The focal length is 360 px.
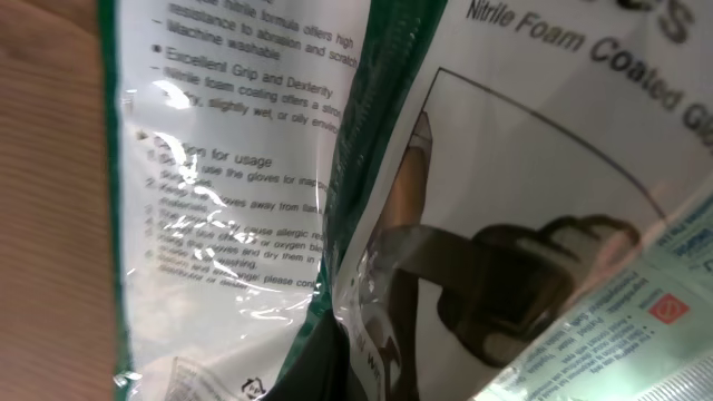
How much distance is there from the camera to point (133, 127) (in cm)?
11.3

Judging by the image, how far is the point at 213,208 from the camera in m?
0.118

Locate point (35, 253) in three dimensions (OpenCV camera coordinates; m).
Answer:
(-0.126, 0.020, 0.139)

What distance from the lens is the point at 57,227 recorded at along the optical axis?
0.132 m

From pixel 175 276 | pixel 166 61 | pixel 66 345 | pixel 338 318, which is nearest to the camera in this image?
pixel 338 318

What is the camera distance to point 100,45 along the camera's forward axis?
106mm

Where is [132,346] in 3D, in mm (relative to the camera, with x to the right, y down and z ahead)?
(-91, 58, 143)

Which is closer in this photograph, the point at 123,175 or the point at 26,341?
the point at 123,175

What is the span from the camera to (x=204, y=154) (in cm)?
11.3

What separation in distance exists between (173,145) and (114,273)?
0.058m

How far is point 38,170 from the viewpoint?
0.413 ft

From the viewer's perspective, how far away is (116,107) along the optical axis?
112 mm

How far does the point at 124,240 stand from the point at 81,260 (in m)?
0.023

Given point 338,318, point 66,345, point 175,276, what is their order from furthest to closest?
point 66,345
point 175,276
point 338,318

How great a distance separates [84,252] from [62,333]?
0.150 feet

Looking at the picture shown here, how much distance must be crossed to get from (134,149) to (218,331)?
7.1 centimetres

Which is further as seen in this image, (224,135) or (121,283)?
(121,283)

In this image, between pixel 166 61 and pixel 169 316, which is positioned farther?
pixel 169 316

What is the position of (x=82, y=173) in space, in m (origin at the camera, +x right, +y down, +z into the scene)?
(-0.094, -0.010, 0.121)

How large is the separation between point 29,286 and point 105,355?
0.041m

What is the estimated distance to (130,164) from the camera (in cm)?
11.7

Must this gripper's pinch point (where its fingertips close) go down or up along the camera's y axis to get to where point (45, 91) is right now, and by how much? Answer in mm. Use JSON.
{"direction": "up", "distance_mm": 69}

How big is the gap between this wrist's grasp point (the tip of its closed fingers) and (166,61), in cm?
9.4

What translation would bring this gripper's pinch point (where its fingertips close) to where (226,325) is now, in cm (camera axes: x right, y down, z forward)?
(-4.8, 1.3, 3.8)

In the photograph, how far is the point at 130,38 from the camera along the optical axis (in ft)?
0.345
